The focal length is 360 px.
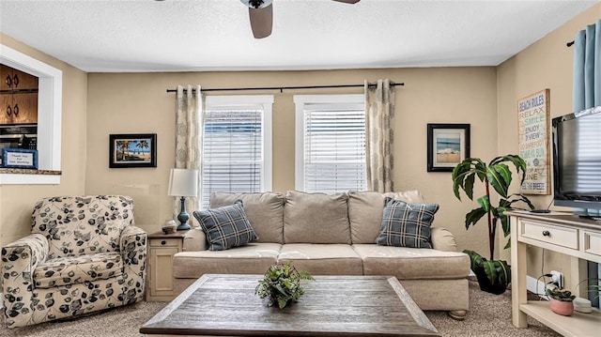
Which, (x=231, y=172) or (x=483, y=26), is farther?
(x=231, y=172)

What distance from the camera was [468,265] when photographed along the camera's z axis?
2.87m

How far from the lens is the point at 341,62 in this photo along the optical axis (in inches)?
160

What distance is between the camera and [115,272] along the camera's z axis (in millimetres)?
3023

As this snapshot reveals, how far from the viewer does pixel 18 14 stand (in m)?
2.87

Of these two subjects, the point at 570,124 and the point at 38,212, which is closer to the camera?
the point at 570,124

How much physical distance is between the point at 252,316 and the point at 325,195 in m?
2.10

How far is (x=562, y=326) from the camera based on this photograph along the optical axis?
7.39 feet

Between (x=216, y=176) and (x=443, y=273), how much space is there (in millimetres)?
2689

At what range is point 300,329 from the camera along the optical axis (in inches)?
61.7

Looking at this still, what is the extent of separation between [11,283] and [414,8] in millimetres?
3633

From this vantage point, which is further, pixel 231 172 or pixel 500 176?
pixel 231 172

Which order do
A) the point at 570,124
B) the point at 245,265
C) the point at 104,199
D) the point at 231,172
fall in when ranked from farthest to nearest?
the point at 231,172, the point at 104,199, the point at 245,265, the point at 570,124

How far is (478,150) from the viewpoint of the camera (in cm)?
419

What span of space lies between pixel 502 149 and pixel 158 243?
3.82 m

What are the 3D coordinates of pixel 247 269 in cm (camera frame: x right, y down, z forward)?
(-43, 82, 292)

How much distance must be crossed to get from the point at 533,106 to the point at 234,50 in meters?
3.02

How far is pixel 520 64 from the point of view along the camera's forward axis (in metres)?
3.77

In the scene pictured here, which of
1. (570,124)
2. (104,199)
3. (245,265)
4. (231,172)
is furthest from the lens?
(231,172)

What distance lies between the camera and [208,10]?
284 cm

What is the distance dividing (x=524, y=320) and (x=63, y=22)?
4362 mm

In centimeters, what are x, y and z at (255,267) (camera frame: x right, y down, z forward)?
(-36, 80, 292)

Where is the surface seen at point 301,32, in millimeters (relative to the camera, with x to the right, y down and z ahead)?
(13, -1228, 3262)
